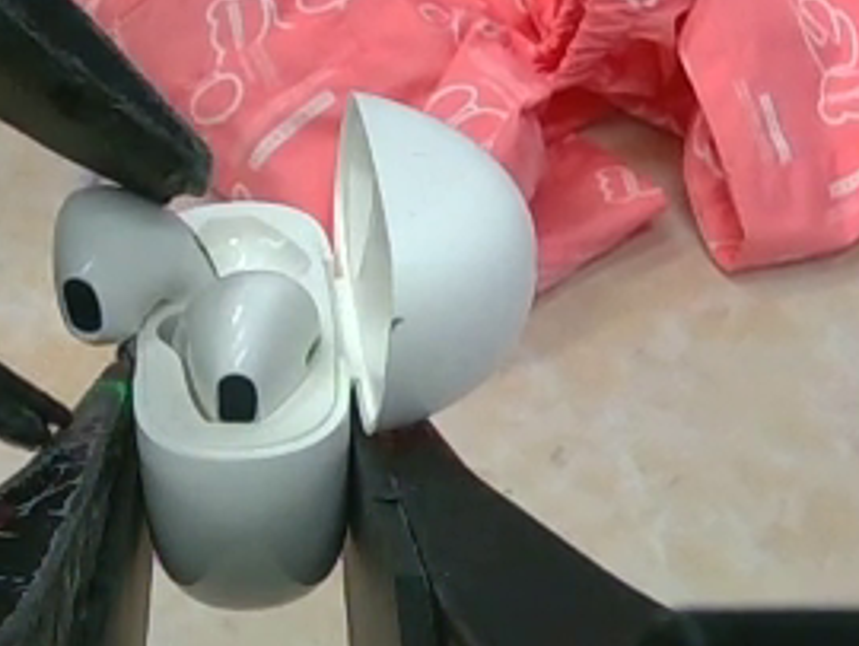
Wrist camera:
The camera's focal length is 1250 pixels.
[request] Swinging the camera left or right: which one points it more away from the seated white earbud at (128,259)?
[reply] Right
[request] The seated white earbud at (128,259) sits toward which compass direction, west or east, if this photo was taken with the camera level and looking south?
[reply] East
